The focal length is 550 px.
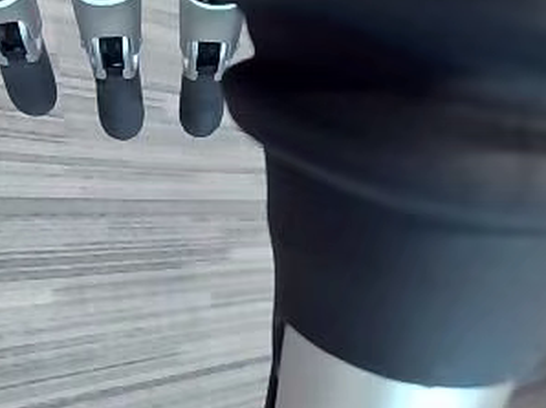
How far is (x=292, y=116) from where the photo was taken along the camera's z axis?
64 millimetres

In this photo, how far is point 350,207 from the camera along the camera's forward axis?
0.07 metres

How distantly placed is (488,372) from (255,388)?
70.5cm

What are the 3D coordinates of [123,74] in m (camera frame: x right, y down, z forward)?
(-0.046, -0.040, 0.164)

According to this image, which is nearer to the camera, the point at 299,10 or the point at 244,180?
the point at 299,10

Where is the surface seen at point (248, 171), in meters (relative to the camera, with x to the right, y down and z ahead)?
(-0.039, -0.048, 0.806)

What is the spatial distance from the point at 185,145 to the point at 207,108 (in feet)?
1.84

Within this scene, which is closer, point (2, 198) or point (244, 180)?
point (2, 198)

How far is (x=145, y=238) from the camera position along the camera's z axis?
2.168ft

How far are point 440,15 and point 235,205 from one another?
72.8cm

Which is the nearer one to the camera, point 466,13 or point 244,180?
point 466,13

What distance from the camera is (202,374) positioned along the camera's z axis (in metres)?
0.69

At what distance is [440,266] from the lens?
0.06m

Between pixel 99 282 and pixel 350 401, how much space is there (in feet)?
1.88

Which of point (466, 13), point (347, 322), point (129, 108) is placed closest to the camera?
point (466, 13)

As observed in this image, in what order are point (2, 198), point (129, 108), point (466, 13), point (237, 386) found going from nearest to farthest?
point (466, 13)
point (129, 108)
point (2, 198)
point (237, 386)

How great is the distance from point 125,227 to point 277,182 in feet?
1.96

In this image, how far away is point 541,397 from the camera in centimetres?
134.3

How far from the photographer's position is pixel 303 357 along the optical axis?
0.08 meters

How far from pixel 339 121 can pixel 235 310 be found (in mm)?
700

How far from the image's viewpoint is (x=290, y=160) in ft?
0.23

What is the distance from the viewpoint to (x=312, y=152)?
64 mm

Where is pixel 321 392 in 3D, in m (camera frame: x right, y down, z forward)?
(0.007, 0.027, 0.080)
